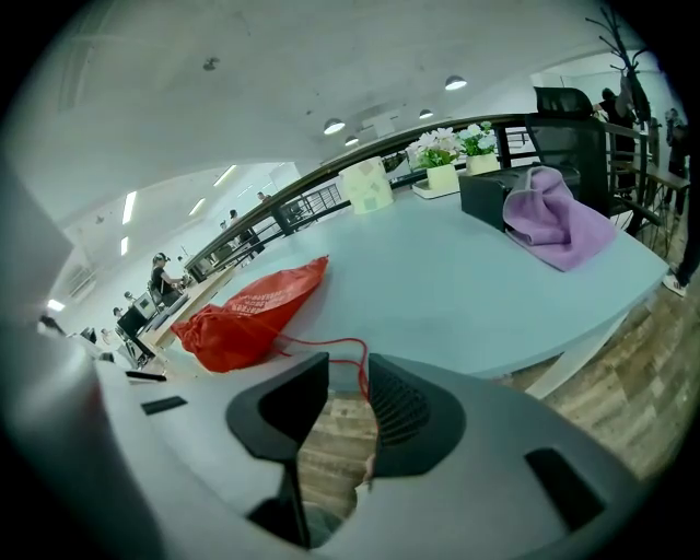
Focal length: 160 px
<question>Find the distance between the drawstring located at x=327, y=343 and the camera. Report lengths in millimetres.</question>
<answer>~181 millimetres</answer>
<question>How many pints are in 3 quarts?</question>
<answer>6 pints</answer>
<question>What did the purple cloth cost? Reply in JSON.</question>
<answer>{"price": null, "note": "can't tell from the photo"}</answer>
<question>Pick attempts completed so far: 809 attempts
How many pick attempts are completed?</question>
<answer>809 attempts</answer>
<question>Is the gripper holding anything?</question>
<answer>No, its jaws are open</answer>
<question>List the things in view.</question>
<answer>Red bag, purple cloth, potted flowers, table, black chair, ceiling lights, people</answer>
